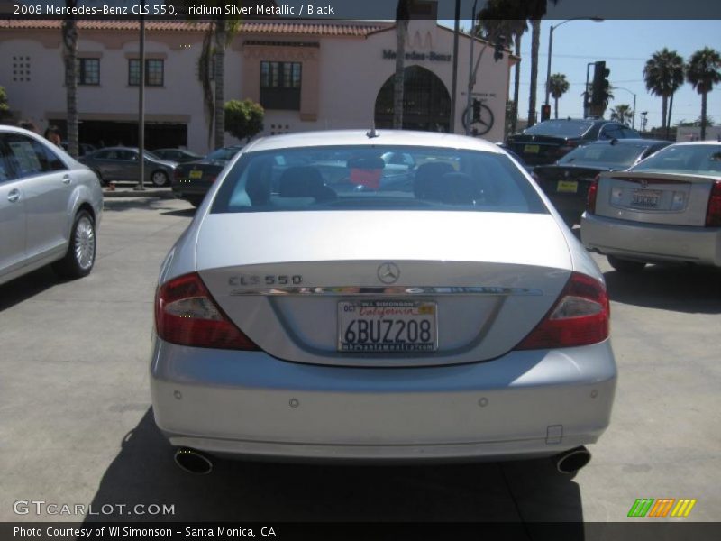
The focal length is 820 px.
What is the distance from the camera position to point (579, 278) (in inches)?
122

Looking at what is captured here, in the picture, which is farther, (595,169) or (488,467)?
(595,169)

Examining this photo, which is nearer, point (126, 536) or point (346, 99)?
point (126, 536)

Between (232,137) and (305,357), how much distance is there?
37.9 meters

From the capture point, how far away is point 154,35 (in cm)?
4047

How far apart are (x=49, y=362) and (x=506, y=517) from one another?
334cm

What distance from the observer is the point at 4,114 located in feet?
129

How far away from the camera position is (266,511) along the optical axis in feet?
11.3

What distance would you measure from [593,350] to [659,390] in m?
2.27

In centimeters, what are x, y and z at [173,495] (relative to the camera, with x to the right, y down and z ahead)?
(-82, 98, 357)

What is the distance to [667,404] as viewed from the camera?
15.9 ft

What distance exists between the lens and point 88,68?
1612 inches

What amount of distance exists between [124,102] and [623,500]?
40.5 m

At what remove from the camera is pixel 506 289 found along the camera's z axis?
9.80 ft

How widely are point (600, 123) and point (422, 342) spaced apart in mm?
15504

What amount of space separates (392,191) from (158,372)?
1598 millimetres

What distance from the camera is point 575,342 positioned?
306cm

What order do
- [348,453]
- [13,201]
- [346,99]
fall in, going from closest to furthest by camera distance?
1. [348,453]
2. [13,201]
3. [346,99]

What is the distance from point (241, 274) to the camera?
117 inches

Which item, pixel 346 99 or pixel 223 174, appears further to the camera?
pixel 346 99

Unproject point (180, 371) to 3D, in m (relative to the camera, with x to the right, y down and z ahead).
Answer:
(-0.65, 0.37, 2.97)

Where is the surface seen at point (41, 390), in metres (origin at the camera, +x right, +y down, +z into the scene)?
(-1.89, 0.71, 4.84)

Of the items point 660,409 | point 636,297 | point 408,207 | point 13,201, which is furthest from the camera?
point 636,297
